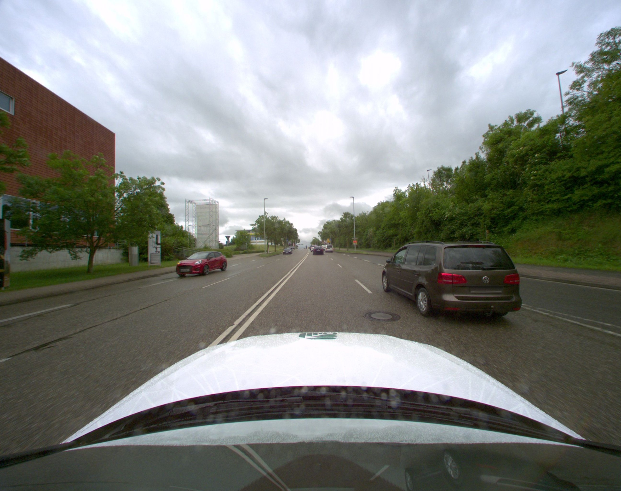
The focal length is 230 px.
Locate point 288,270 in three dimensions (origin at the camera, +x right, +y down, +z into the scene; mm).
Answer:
(-1723, 1641, 14968)

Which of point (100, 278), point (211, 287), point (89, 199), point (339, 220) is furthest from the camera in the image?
point (339, 220)

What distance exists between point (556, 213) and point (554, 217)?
1.59ft

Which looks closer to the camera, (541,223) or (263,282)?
(263,282)

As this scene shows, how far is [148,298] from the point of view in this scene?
306 inches

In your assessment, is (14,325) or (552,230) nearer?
(14,325)

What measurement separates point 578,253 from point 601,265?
6.76 ft

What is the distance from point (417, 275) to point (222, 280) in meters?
9.29

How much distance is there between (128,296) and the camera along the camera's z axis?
840 cm

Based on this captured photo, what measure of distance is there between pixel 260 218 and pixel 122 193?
29.4 metres

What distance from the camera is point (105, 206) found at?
44.3 feet

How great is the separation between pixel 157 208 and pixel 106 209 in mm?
2632

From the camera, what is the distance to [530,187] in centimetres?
1551

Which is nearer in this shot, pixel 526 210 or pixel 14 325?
pixel 14 325

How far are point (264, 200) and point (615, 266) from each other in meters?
40.4

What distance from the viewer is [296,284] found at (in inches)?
362

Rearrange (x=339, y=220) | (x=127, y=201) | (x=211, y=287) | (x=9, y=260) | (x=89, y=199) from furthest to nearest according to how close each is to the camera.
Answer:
(x=339, y=220) → (x=127, y=201) → (x=89, y=199) → (x=9, y=260) → (x=211, y=287)

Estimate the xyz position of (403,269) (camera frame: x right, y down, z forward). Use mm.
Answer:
(2299, 653, 6032)

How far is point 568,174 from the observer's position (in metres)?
11.9

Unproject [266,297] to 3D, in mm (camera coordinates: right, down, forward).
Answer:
(-1433, 1555, 6872)

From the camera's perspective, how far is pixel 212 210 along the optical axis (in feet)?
138

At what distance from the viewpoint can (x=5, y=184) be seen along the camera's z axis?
9.57 metres

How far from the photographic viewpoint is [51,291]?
10.00 m
